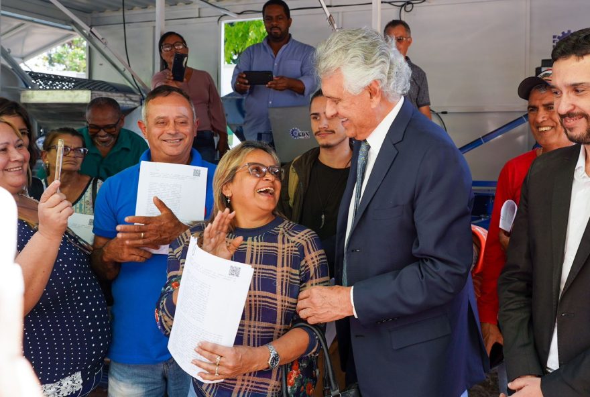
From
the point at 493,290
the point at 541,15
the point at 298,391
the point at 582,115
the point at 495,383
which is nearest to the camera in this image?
the point at 582,115

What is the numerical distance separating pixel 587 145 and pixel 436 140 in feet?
1.61

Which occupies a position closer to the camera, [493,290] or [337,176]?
[493,290]

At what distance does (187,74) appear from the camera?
589cm

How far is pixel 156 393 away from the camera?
2.63 meters

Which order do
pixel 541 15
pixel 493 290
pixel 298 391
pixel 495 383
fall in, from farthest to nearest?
pixel 541 15, pixel 495 383, pixel 493 290, pixel 298 391

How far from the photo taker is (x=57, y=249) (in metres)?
2.04

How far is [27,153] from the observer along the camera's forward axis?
249 cm

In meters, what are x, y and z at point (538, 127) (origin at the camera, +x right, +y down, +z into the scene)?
(1.36, -0.39, 3.20)

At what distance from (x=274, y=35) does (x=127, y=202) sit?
3.71 m

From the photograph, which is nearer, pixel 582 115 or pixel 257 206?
pixel 582 115

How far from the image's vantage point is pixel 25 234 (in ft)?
7.29

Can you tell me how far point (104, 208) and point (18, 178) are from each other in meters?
0.42

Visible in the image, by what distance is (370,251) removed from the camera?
6.91ft

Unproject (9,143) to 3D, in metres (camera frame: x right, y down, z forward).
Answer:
(-1.21, -0.23, 2.43)

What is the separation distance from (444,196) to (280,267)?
2.20 ft

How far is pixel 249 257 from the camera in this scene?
2.24 meters

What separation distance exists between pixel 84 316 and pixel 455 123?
702 cm

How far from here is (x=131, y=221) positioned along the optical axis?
8.04 ft

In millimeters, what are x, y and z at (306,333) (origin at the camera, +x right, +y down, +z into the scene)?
(44, 506, 2156)

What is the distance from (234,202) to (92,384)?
965mm

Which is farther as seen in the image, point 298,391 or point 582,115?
point 298,391

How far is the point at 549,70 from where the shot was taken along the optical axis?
3346 millimetres
